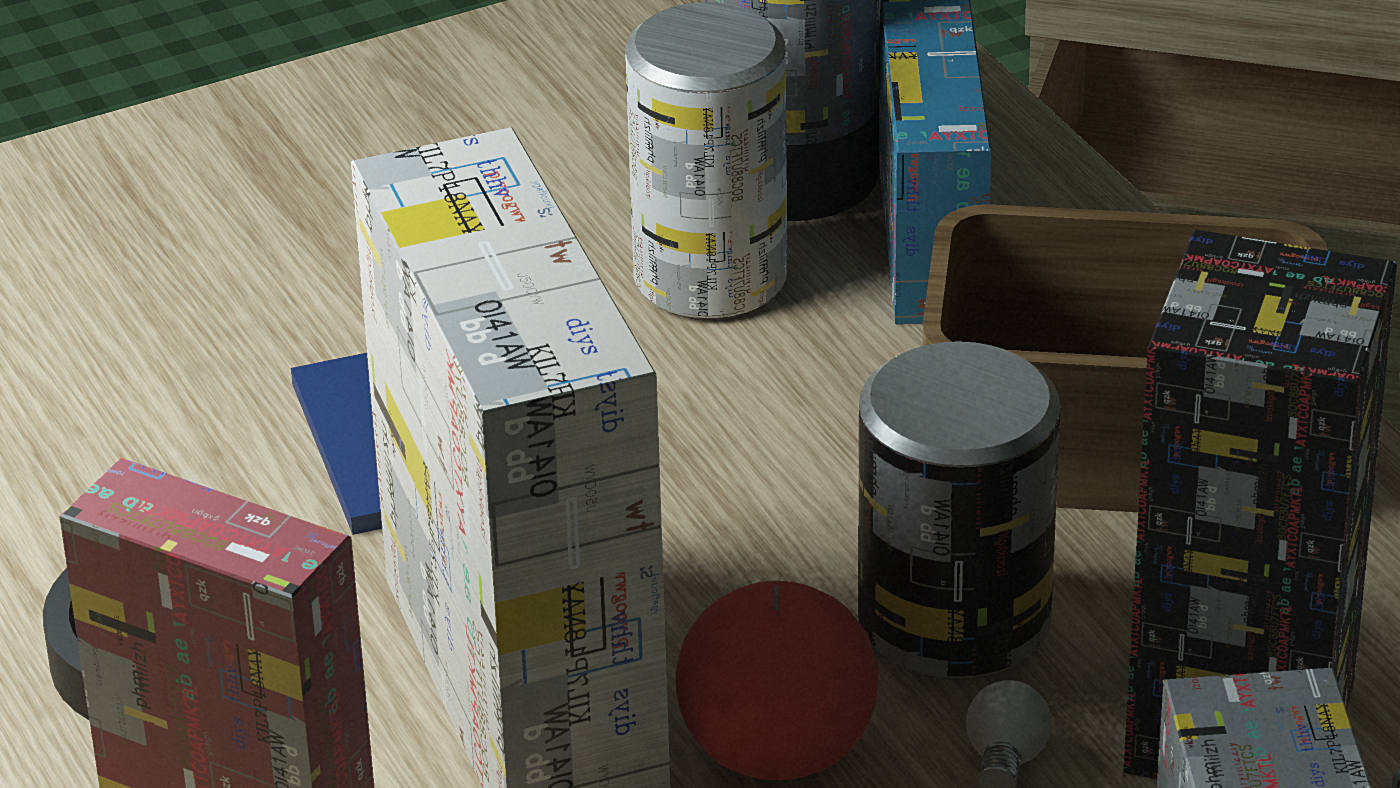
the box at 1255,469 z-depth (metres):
1.4
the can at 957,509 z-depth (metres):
1.5
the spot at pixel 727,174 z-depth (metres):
1.7
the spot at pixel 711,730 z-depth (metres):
1.5
